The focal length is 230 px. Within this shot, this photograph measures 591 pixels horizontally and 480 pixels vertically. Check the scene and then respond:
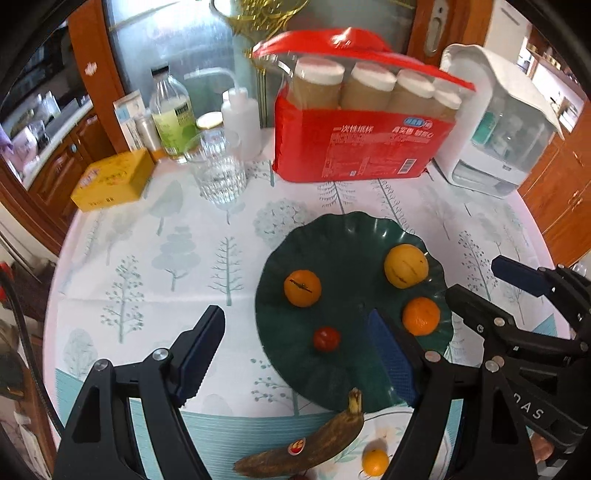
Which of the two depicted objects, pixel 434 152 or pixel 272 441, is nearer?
pixel 272 441

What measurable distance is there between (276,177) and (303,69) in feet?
0.64

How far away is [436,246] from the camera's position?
304mm

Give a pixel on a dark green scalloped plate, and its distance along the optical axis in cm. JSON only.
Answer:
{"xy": [343, 251], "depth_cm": 28.4}

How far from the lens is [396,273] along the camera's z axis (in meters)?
0.24

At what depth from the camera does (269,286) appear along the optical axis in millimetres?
245

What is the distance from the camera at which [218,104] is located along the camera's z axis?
34.6cm

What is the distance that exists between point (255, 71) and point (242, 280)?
406 millimetres

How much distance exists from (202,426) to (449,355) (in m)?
0.32

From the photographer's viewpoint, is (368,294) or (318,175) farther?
(318,175)

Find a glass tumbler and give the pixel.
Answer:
[219,174]

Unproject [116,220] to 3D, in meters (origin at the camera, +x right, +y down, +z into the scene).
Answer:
(-0.317, -0.052, 0.311)

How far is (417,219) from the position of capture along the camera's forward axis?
0.33m

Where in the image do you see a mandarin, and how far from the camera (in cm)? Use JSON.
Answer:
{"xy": [421, 315], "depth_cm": 21.6}

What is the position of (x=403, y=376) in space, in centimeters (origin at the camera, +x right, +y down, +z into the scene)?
(4.2, 4.8, 7.0)

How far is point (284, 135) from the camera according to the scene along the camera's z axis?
26.6cm

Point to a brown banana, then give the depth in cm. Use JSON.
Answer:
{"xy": [306, 443], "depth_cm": 16.1}

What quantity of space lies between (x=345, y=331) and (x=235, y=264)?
0.16m

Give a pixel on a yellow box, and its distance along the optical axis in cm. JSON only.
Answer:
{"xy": [112, 181], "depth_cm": 29.7}

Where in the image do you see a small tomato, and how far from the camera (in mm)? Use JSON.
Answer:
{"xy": [326, 338], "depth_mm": 215}

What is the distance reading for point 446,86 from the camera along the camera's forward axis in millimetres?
211

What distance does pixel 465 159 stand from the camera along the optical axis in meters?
0.30

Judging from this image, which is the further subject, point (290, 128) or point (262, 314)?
point (290, 128)
